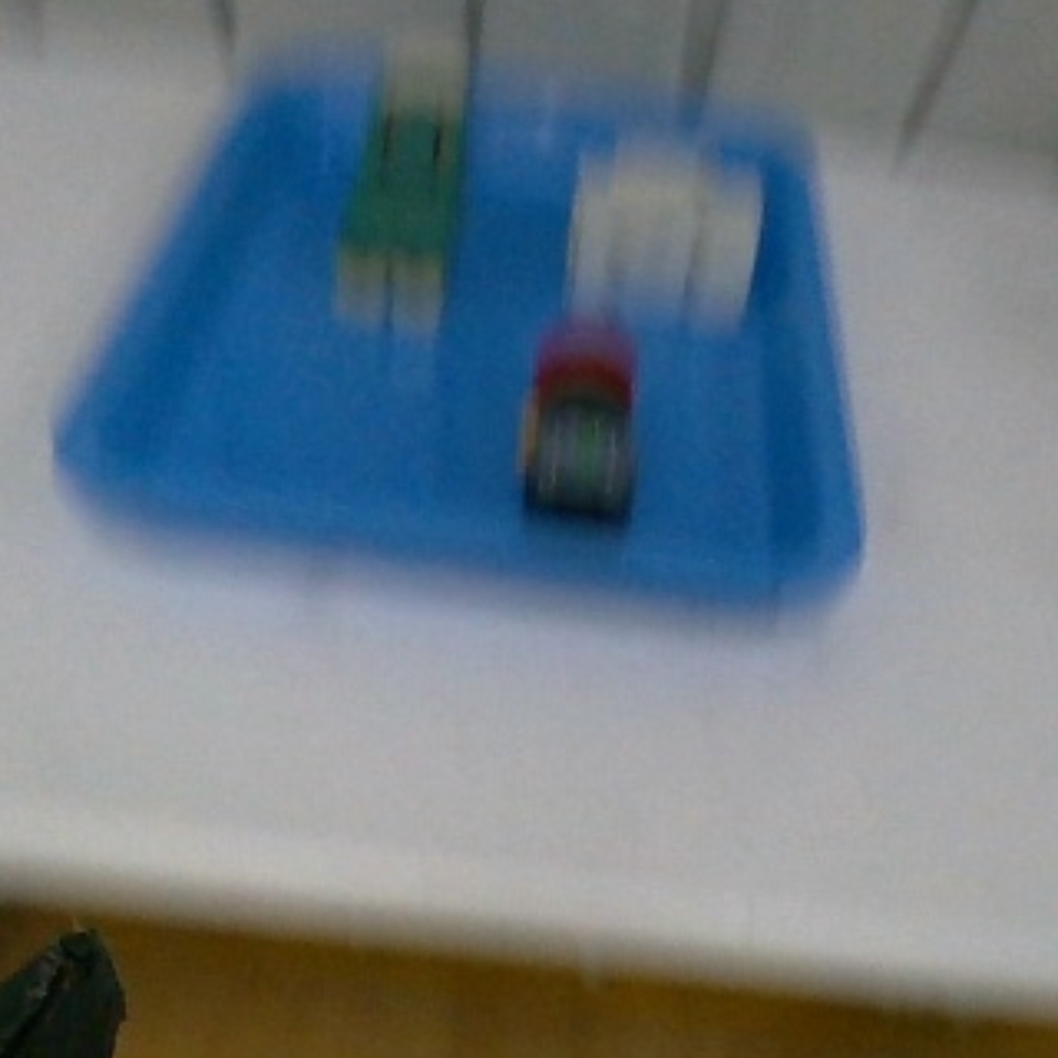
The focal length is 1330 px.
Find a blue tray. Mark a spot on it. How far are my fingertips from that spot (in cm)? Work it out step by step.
Where the fingertips would meet: at (626, 949), depth ~ 10.2 cm
Blue tray: at (246, 418), depth ~ 48.6 cm
Forward = object depth - fingertip depth = 48.6 - 10.2 = 38.4 cm
Right of the fingertips ~ -10.6 cm
Down from the fingertips ~ -11.4 cm
Distance = sqrt(forward**2 + right**2 + down**2) = sqrt(38.4**2 + (-10.6)**2 + (-11.4)**2) = 41.4 cm
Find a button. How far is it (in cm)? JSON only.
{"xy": [580, 434], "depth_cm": 43.8}
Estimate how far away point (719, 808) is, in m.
0.39
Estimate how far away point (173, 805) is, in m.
0.37
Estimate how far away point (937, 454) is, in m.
0.52
